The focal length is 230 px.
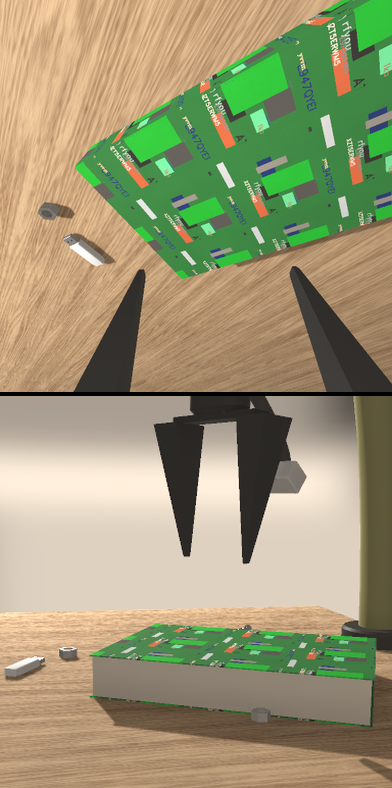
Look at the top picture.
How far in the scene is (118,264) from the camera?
0.29 m

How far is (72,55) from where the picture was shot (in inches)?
6.10

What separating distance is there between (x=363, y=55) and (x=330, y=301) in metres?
0.33

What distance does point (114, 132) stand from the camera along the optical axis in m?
0.19

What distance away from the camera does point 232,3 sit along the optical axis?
0.14 meters

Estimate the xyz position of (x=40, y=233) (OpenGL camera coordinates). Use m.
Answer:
(-0.175, -0.042, -0.259)

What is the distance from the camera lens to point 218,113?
142mm

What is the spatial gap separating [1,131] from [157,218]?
0.14 metres

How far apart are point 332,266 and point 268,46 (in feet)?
0.85

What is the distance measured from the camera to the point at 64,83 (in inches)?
6.51

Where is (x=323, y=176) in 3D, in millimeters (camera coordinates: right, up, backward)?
(90, 14, -169)

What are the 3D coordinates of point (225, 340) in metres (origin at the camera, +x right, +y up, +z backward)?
(0.052, -0.263, -0.425)

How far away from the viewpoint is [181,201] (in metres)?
0.18

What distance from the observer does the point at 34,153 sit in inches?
7.83

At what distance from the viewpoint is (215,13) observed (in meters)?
0.14
